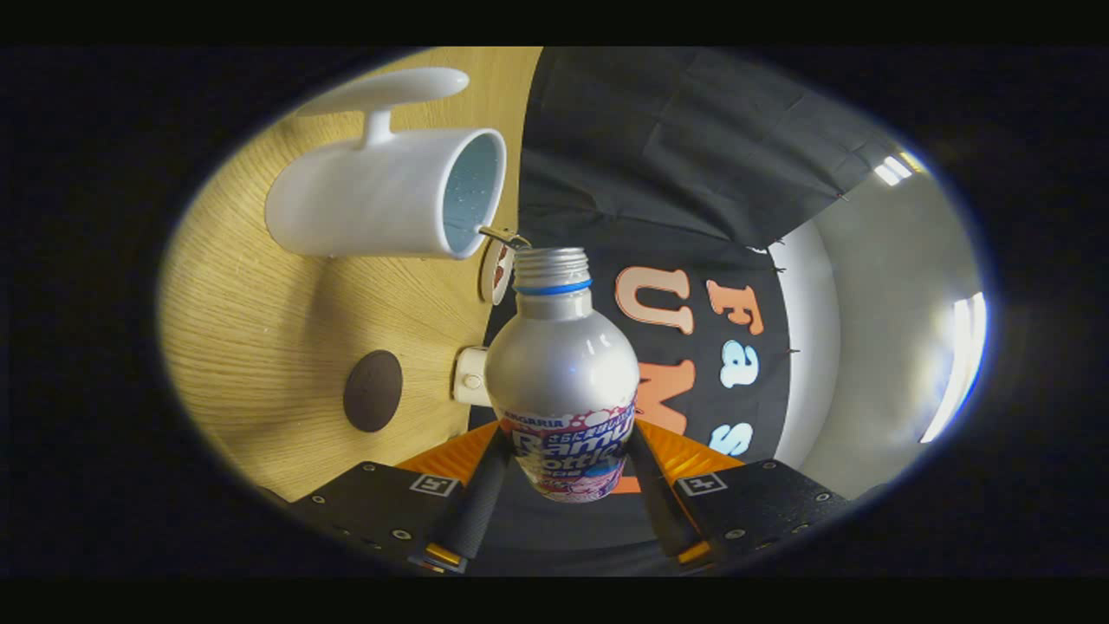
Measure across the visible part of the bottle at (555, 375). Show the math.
Actual size ≈ 6.0 cm
Edge pixels: (485, 375), (638, 375)
Apparent size = 638 - 485 = 153 px
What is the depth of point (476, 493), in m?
0.08
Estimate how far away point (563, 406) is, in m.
0.10
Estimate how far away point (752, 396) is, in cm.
96.6
